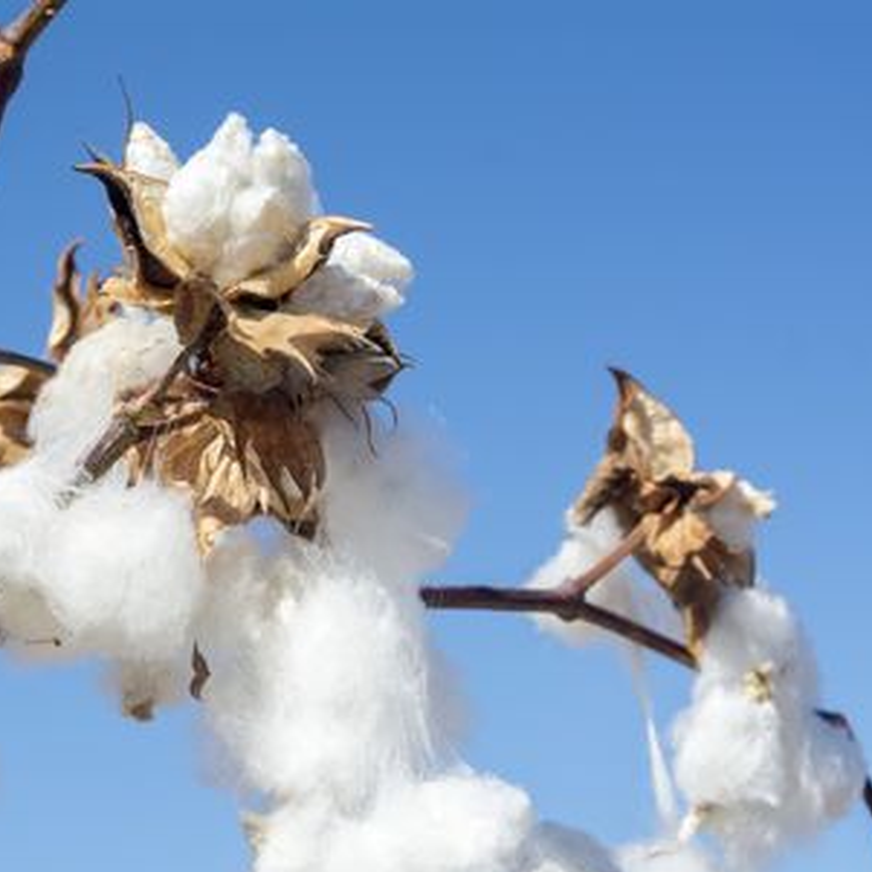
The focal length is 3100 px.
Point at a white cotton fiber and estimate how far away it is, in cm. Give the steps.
Position in the image: (760, 737)
Endpoints: (748, 589), (763, 867)
Size in the image = sqrt((763 - 748)**2 + (867 - 589)**2) = 278 px
True size ~ 5.0 cm
Distance from the camera = focal length * true size / size in the image = 3100 * 5.0 / 278 = 55.8 cm
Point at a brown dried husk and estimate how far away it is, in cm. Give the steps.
Position in the image: (670, 505)
Endpoints: (615, 372), (711, 621)
Size in the image = sqrt((711 - 615)**2 + (621 - 372)**2) = 267 px
True size ~ 4.9 cm
Distance from the camera = focal length * true size / size in the image = 3100 * 4.9 / 267 = 56.9 cm
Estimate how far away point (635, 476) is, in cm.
58.0
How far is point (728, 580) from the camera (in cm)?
57.3
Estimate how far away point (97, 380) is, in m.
0.462
